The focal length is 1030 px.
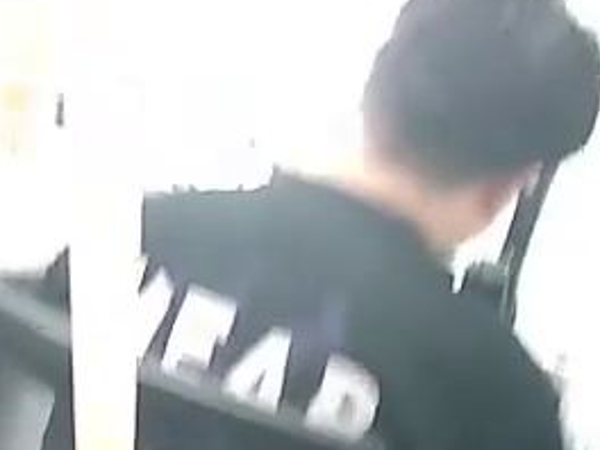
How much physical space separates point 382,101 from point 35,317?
320 mm

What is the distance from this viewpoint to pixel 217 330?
0.756 meters

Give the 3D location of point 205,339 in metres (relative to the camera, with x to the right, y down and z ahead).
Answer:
(-0.069, 0.084, 0.752)

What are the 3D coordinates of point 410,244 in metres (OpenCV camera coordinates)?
(0.084, 0.016, 0.816)

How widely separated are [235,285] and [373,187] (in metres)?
0.146

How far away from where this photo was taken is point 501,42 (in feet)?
2.607

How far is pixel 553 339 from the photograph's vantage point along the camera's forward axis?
1721mm

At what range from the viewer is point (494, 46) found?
0.795 metres

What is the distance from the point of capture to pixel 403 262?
2.641 ft

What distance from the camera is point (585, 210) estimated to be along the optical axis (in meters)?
1.726

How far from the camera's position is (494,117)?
80.2 cm

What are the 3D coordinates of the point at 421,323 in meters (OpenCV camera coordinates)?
(0.090, 0.074, 0.786)

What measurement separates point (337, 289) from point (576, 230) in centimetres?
103.5

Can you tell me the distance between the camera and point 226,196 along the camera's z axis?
816 millimetres

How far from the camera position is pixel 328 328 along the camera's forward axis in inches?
30.17
